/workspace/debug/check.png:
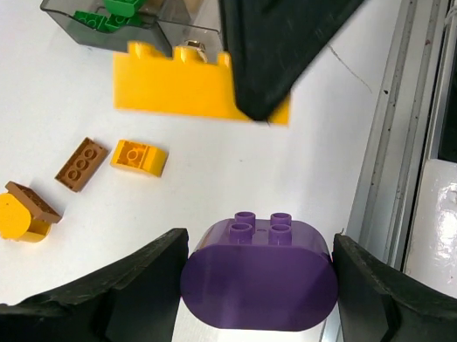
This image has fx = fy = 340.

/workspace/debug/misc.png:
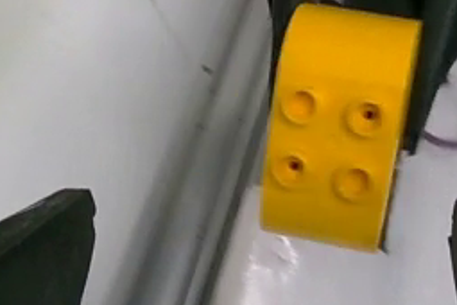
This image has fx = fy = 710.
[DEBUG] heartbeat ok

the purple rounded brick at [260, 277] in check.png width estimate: 60 mm
